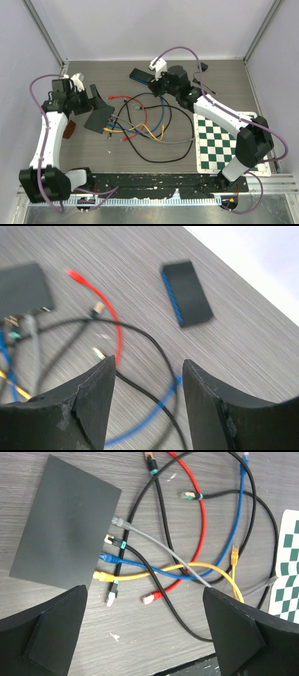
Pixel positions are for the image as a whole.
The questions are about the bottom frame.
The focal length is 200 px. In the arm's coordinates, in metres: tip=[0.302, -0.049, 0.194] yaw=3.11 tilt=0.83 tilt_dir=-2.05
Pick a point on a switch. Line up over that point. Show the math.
Switch: at (67, 522)
Where the gripper would land: (97, 562)
Offset right in the picture ≈ -0.039 m
Offset up in the picture ≈ 0.056 m
Picture right, in the arm's axes = (cos(yaw), sin(yaw)) = (cos(3.11), sin(3.11)) = (-1.000, 0.032)
Picture up, in the arm's axes = (-sin(yaw), cos(yaw)) = (-0.032, -1.000)
Move = offset right × picture right + offset up × picture up = -0.039 × (-1.000, 0.032) + 0.056 × (-0.032, -1.000) = (0.037, -0.057) m
Goal = tip + move = (0.302, -0.049) + (0.037, -0.057) = (0.339, -0.106) m
Length of the move = √(0.037² + (-0.057)²) = 0.068 m
Lined up already (within 0.02 m)? 0.068 ≥ 0.02, so no
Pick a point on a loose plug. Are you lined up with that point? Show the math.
Loose plug: at (110, 599)
Where the gripper would land: (97, 562)
Offset right in the picture ≈ 0.022 m
Offset up in the picture ≈ -0.062 m
Picture right, in the arm's axes = (cos(yaw), sin(yaw)) = (cos(3.11), sin(3.11)) = (-1.000, 0.032)
Picture up, in the arm's axes = (-sin(yaw), cos(yaw)) = (-0.032, -1.000)
Move = offset right × picture right + offset up × picture up = 0.022 × (-1.000, 0.032) + (-0.062) × (-0.032, -1.000) = (-0.020, 0.063) m
Goal = tip + move = (0.302, -0.049) + (-0.020, 0.063) = (0.282, 0.014) m
Length of the move = √((-0.020)² + 0.063²) = 0.066 m
Lined up (within 0.02 m)? 0.066 ≥ 0.02, so no
